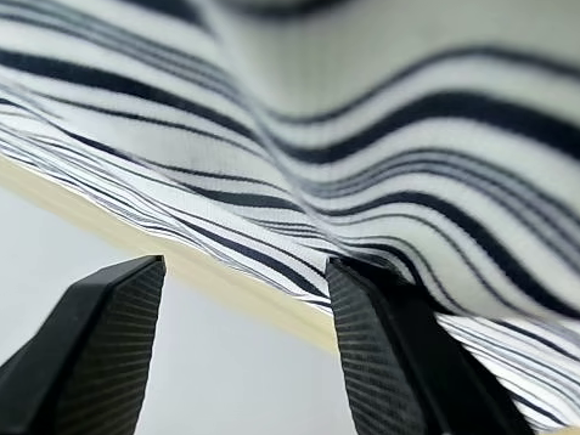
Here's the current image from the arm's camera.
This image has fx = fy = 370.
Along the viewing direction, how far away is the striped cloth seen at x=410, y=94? 5.9 cm, roughly.
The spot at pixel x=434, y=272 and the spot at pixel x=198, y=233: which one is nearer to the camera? Closer: the spot at pixel x=434, y=272
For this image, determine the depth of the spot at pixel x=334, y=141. Somewhere near 6.4 cm.
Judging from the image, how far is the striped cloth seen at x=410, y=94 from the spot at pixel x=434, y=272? Looks like 3.5 cm.
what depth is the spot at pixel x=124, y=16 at Its depth is about 6.3 cm.
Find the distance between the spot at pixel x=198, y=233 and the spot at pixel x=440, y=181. It comes to 10.3 cm.
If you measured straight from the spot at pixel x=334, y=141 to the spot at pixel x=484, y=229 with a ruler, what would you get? That's roughly 2.9 cm.
